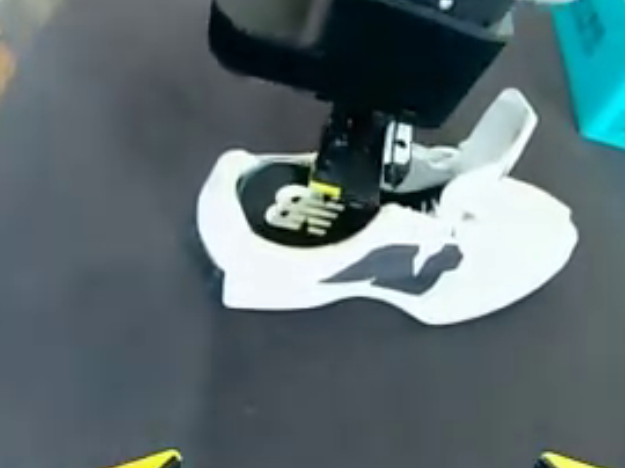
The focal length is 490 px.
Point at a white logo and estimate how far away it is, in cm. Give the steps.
Location: (299, 211)
Opposite edges: (277, 200), (330, 227)
Size in the image = sqrt((330 - 277)**2 + (227 - 200)**2) = 59 px
Real size ~ 3.9 cm
Depth = focal length * real size / size in the image = 490 * 3.9 / 59 = 32.4 cm
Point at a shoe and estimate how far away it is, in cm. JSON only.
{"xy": [454, 260], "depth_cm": 33.5}
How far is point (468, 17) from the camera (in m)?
0.152
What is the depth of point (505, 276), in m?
0.356
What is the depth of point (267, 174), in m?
0.301
